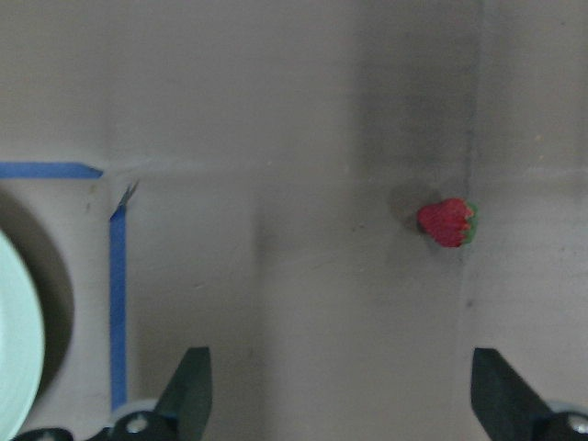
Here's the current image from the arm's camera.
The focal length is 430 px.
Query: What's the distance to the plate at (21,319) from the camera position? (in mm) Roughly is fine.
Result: 259 millimetres
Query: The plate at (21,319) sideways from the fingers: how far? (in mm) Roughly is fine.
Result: Left 181 millimetres
